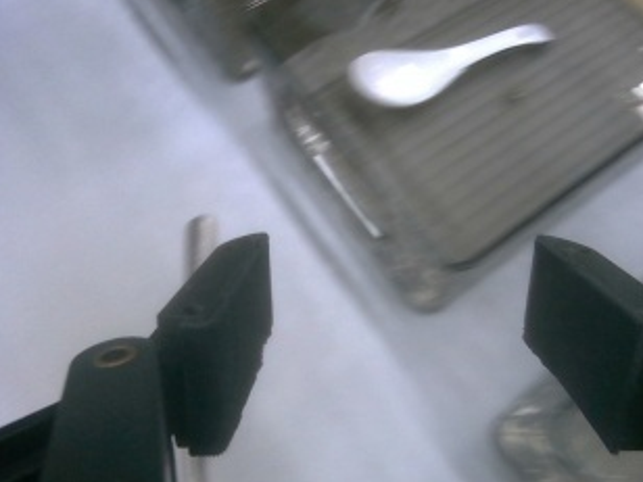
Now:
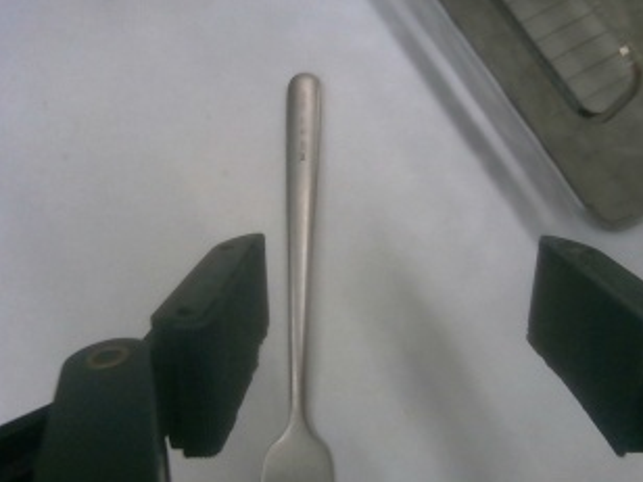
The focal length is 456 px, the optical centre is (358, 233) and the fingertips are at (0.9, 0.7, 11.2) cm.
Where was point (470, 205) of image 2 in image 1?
[323, 304]
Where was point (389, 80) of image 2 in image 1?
[263, 215]
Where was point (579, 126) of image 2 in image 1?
[381, 243]
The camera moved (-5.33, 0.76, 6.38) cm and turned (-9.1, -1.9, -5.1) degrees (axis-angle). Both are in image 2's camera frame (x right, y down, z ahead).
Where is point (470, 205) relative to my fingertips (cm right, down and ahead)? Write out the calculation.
Same point in image 1: (323, 304)
Lens distortion: small
Without the rotation = (323, 304) rotated by (9.1, 1.9, 5.1) degrees = (336, 228)
Parallax in x = 336 - 470 = -134 px
Pixels from centre = 336 - 358 = -22 px
Depth = (focal length · move right - pixels from centre · move ahead) / parallax = (456 · (-5.33) - (-22) · 6.38) / (-134) = (-2430.48 - (-140.36)) / (-134) = -2290.12 / (-134) = 17.1 cm
Right of the camera = (x - centre x) · depth / focal length = (470 - 358) · 17.1 / 456 = 4.2 cm
Down from the camera = (y - centre y) · depth / focal length = (205 - 233) · 17.1 / 456 = -1.1 cm
From the fingertips = (right, down, depth) - fingertips = (4.2, -1.1, 17.1) - (0.9, 0.7, 11.2) = (3.3, -1.8, 5.9) cm
Between the fingers? no
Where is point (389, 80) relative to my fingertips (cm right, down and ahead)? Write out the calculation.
Same point in image 1: (263, 215)
Lens distortion: small
Without the rotation = (263, 215) rotated by (9.1, 1.9, 5.1) degrees = (282, 134)
Parallax in x = 282 - 389 = -107 px
Pixels from centre = 282 - 358 = -76 px
Depth = (focal length · move right - pixels from centre · move ahead) / parallax = (456 · (-5.33) - (-76) · 6.38) / (-107) = (-2430.48 - (-484.88)) / (-107) = -1945.6 / (-107) = 18.2 cm
Right of the camera = (x - centre x) · depth / focal length = (389 - 358) · 18.2 / 456 = 1.2 cm
Down from the camera = (y - centre y) · depth / focal length = (80 - 233) · 18.2 / 456 = -6.1 cm
From the fingertips = (right, down, depth) - fingertips = (1.2, -6.1, 18.2) - (0.9, 0.7, 11.2) = (0.3, -6.8, 7.0) cm
Between the fingers? no
